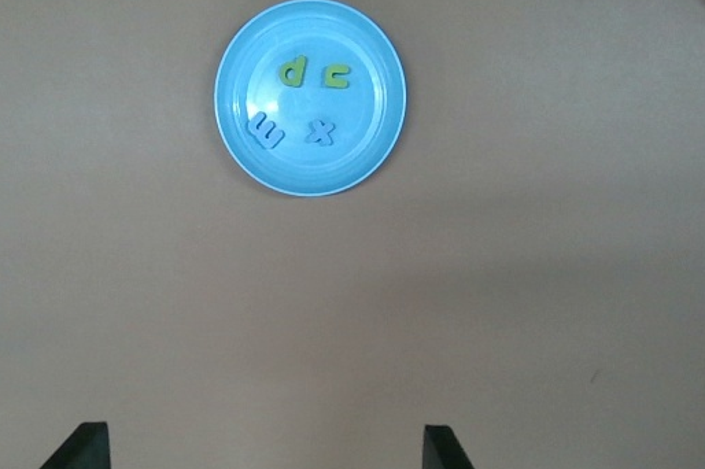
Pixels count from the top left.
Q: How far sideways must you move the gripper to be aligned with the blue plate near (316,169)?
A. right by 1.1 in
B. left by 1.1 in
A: A.
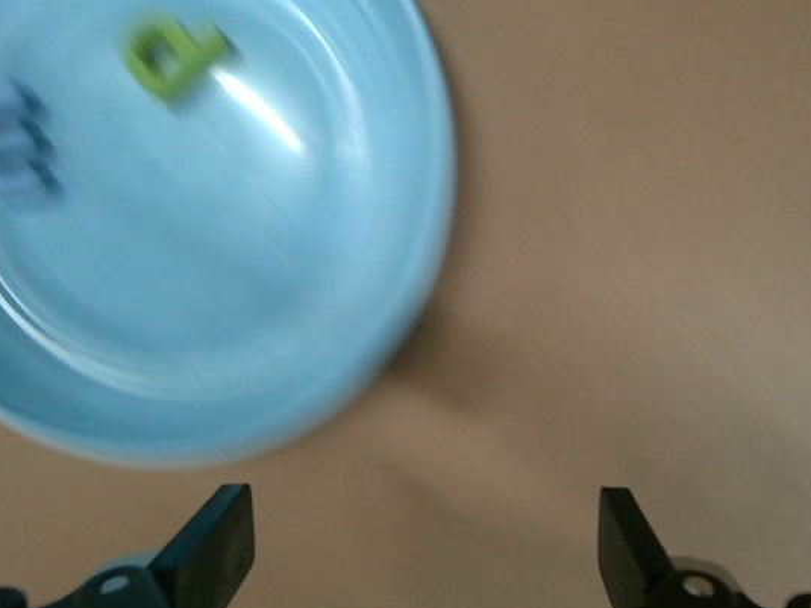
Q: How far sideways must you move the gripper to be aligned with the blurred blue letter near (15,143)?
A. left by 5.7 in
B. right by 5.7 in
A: A.
